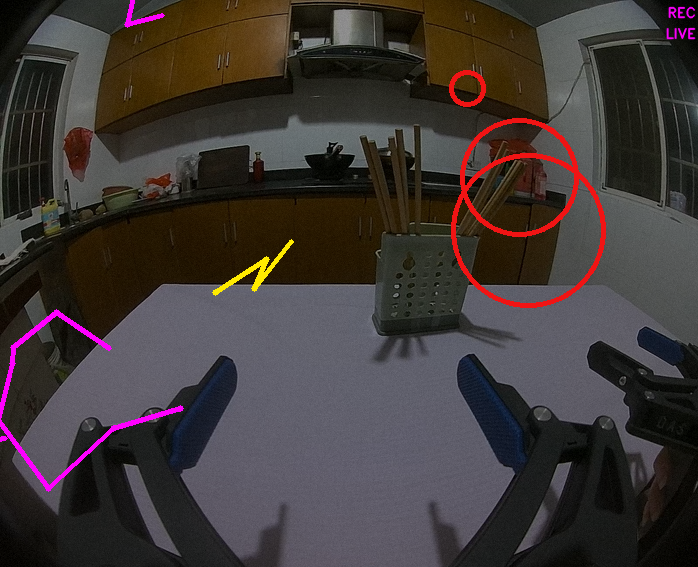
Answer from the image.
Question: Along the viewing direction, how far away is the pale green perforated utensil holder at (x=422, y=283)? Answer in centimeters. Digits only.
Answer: 34.8

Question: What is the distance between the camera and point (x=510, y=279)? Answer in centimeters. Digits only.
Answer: 172.9

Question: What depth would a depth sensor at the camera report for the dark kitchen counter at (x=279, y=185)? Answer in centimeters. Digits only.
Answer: 147.7

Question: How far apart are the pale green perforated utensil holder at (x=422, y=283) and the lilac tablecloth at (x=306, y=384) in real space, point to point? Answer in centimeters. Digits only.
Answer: 19.6

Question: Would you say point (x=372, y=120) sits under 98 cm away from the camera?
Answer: No.

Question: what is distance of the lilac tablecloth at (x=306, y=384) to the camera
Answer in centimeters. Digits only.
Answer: 28.1

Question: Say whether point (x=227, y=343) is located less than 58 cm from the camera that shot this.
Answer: Yes.

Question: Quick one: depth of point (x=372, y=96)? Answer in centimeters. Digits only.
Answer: 165.8

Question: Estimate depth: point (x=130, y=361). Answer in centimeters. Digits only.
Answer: 27.5

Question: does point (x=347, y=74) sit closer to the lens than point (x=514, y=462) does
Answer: No.

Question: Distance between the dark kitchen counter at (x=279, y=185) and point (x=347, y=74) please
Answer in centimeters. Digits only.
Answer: 101.4

